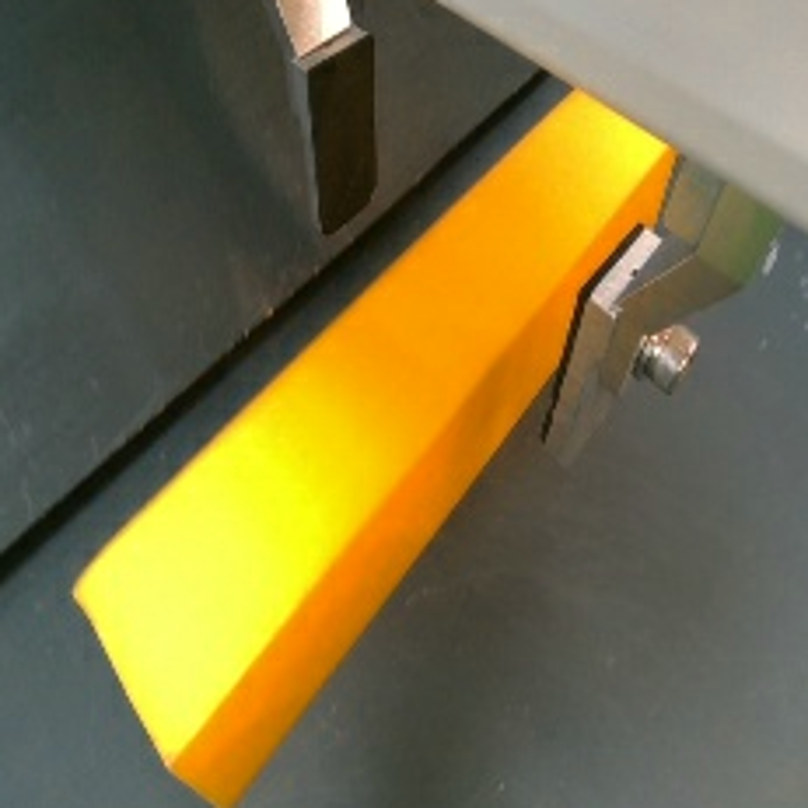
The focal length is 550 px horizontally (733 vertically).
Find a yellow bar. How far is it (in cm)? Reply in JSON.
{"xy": [222, 610], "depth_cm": 10.4}
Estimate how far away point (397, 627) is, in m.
0.140
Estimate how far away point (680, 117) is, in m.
0.060
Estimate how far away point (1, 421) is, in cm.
14.0
